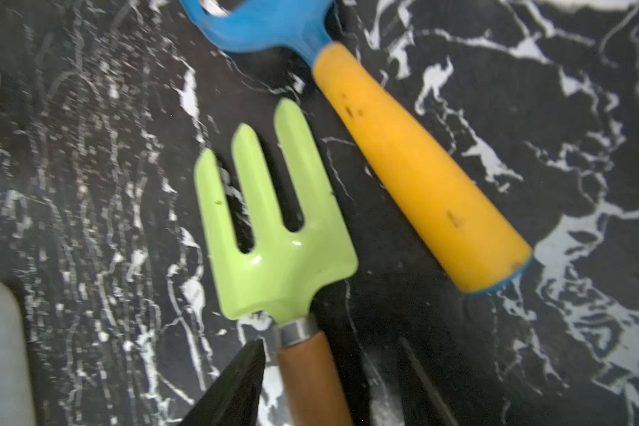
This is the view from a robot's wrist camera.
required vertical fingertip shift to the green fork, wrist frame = up: 1.3 cm
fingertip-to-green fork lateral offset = left: 2.8 cm
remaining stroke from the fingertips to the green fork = 2.5 cm
